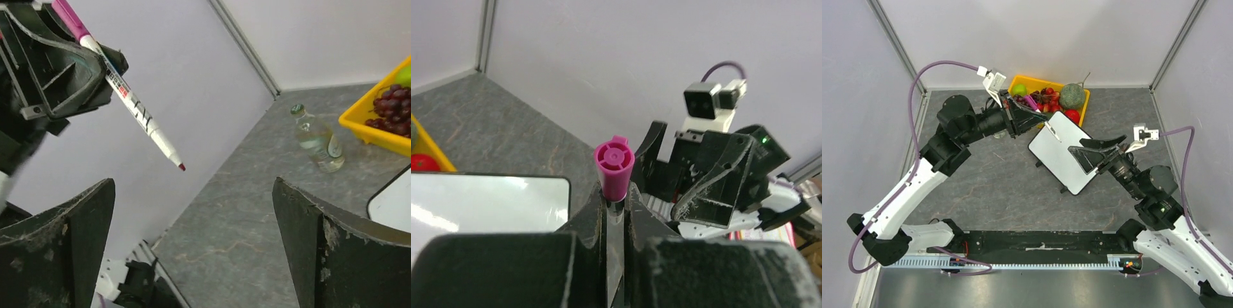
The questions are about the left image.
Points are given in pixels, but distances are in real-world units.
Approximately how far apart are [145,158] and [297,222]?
2.542 ft

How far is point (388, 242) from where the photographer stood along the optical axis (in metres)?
0.073

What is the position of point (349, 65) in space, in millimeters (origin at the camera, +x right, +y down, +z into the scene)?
(395, -245, 756)

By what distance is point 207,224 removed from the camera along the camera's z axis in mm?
737

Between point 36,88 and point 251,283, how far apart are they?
0.488m

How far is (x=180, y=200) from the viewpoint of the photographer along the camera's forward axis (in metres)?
0.935

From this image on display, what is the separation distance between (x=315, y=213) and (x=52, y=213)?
0.096 metres

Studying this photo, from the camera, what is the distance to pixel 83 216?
0.346ft

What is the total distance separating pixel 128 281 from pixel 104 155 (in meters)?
0.389

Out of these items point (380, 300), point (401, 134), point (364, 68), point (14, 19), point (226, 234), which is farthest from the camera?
point (364, 68)

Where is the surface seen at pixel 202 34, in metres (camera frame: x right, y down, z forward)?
(-0.012, -0.391, 0.893)

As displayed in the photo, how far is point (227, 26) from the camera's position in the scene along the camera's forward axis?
3.034 ft

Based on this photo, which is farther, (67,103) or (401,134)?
(401,134)

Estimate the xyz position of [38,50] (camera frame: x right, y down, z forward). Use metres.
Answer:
(-0.143, -0.089, 0.228)

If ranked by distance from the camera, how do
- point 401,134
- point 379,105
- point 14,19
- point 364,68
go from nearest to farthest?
1. point 14,19
2. point 401,134
3. point 379,105
4. point 364,68

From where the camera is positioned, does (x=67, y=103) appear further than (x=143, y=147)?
No

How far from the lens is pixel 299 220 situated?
11.6 cm

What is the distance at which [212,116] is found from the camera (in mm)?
952

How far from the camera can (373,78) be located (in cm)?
72.8

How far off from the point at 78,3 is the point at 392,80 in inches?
31.05

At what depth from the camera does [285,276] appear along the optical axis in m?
0.499

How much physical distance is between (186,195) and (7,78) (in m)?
0.713

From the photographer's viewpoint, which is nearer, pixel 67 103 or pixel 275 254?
pixel 67 103
